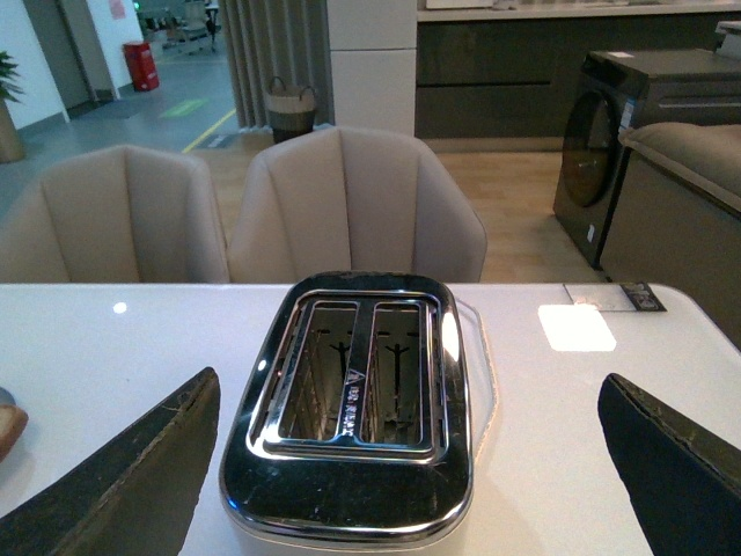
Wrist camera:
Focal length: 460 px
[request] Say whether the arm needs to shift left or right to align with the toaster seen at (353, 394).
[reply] left
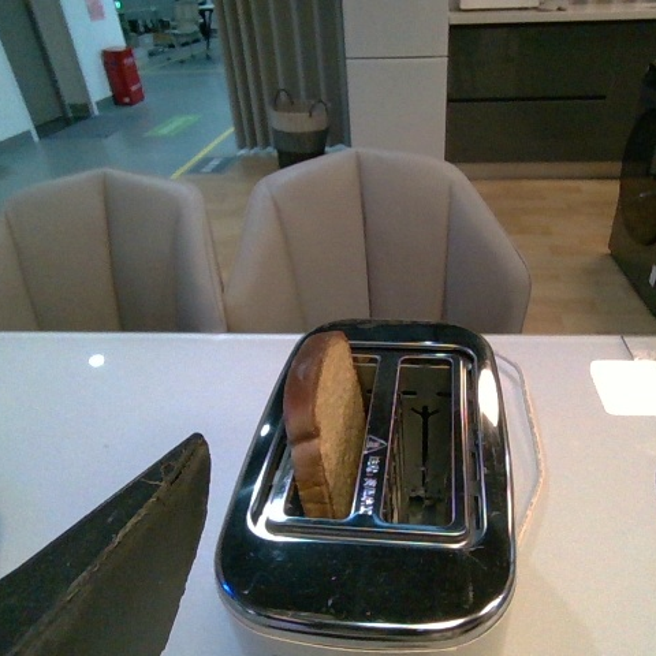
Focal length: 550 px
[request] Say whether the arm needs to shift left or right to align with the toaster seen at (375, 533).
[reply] left
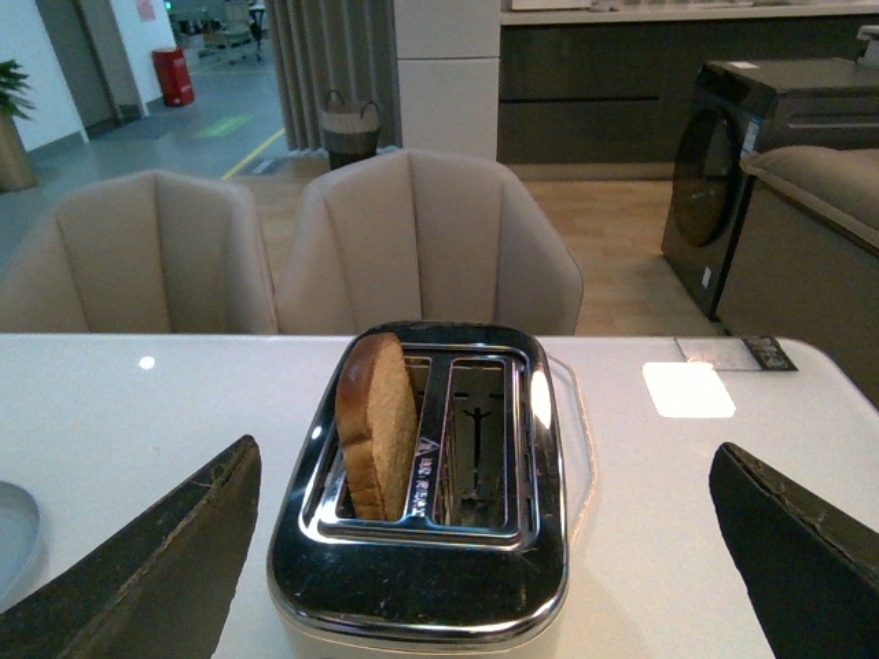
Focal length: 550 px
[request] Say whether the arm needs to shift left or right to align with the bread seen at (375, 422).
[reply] left
